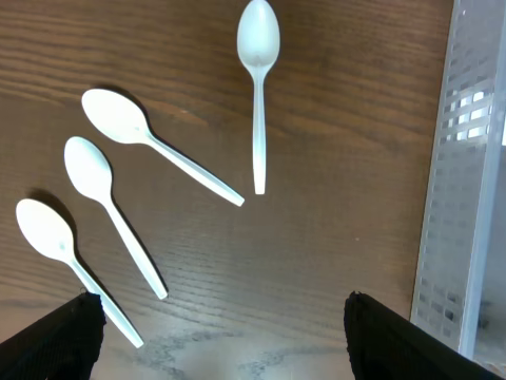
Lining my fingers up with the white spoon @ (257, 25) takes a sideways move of 3.3 cm to the right.
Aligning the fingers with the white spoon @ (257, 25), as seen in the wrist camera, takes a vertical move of 7.0 cm up.
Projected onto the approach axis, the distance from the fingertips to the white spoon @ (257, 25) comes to 25.6 cm.
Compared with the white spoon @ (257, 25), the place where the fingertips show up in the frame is lower.
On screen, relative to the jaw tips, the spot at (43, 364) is lower.
